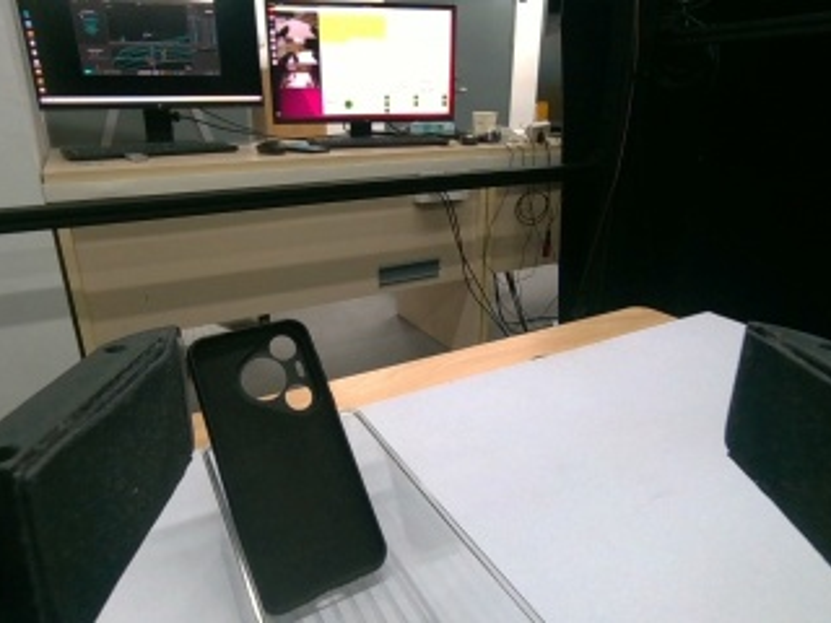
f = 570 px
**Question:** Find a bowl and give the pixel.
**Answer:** Not visible.

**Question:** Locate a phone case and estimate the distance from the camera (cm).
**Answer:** x=292, y=468, 33.9 cm

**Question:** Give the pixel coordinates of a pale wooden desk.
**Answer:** x=276, y=247

